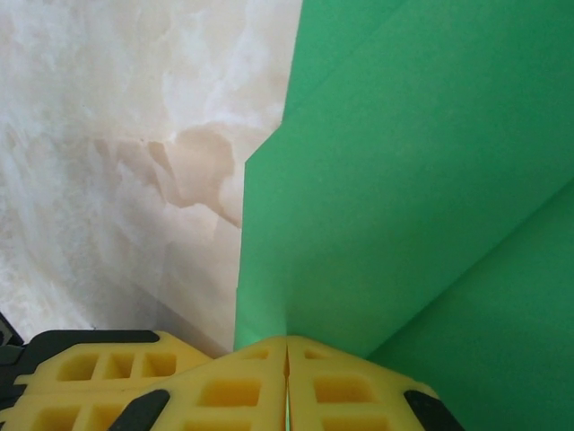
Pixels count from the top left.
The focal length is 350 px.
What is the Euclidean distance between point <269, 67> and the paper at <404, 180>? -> 4.2 cm
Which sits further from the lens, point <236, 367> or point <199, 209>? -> point <199, 209>
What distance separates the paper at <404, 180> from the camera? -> 6.9 cm
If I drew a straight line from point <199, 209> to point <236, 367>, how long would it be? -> 5.4 cm
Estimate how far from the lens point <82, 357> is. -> 11.1 cm
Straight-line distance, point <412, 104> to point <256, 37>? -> 4.2 cm
